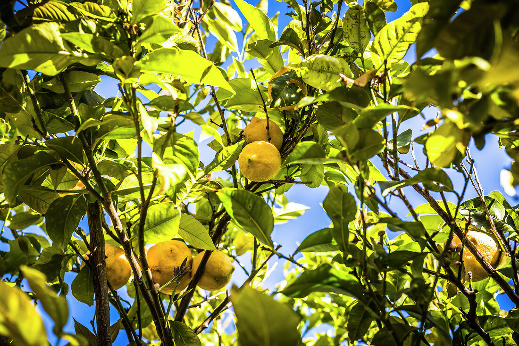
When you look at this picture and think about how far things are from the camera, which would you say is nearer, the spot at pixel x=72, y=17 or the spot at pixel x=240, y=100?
The spot at pixel x=72, y=17.

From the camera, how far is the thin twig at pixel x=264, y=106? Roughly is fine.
~0.58 m.

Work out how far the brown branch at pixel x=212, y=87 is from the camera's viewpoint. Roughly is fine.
~0.64 m.

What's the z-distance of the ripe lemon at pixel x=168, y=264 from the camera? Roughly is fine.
~0.60 m.

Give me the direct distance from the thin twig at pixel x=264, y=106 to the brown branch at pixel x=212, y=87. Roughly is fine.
~0.11 m.

